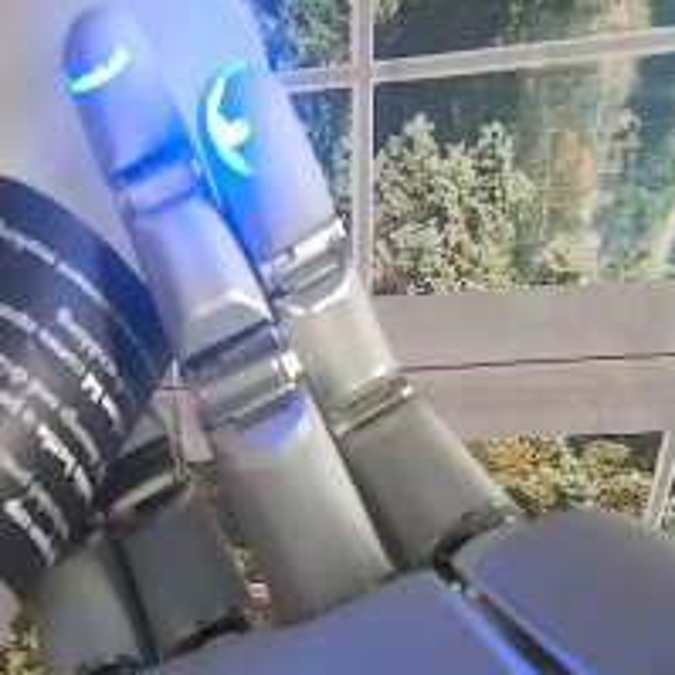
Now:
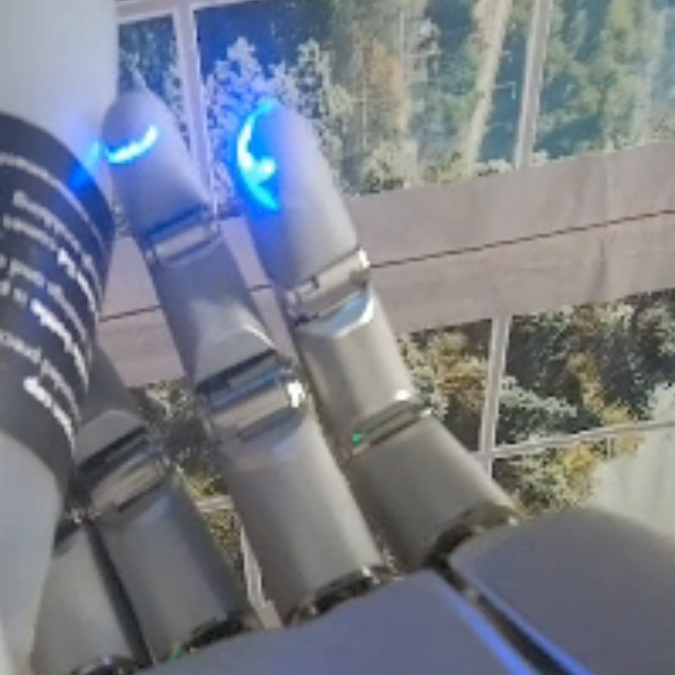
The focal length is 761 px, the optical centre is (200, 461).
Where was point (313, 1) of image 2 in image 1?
[503, 83]
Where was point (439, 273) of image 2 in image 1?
[604, 377]
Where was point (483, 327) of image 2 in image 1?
[651, 440]
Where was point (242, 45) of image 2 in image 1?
[420, 122]
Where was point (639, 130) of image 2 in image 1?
out of view
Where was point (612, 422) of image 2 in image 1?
out of view
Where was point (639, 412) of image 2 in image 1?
out of view
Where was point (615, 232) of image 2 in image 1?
out of view
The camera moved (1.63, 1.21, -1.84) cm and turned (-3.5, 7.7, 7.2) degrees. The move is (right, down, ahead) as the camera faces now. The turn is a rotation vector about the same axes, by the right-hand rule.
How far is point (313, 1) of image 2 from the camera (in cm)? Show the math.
Same point in image 1: (503, 83)
Lens distortion: small, but non-square pixels can throw off triangulation
Depth ≈ 41.3 cm
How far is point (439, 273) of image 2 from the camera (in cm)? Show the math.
Same point in image 1: (604, 377)
Lens distortion: small, but non-square pixels can throw off triangulation
Depth ≈ 51.1 cm
